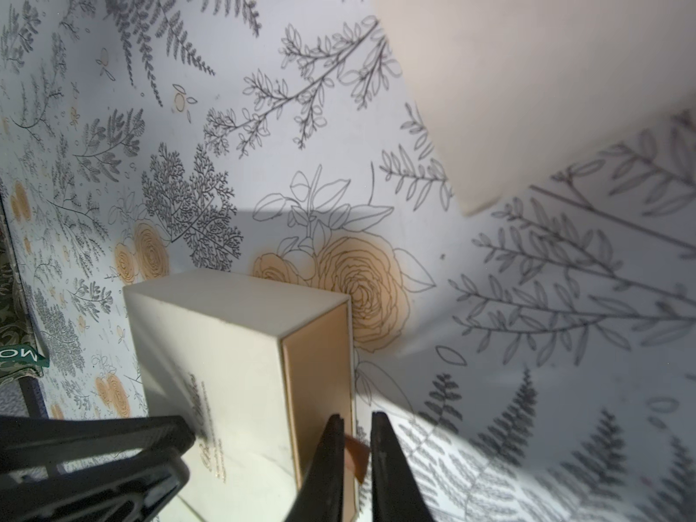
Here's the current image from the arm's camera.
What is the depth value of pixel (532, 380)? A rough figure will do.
Around 3 in.
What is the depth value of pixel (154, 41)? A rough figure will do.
Around 5 in.
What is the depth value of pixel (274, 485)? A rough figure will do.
Around 4 in.
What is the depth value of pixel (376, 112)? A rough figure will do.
Around 3 in.
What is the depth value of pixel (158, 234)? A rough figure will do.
Around 7 in.
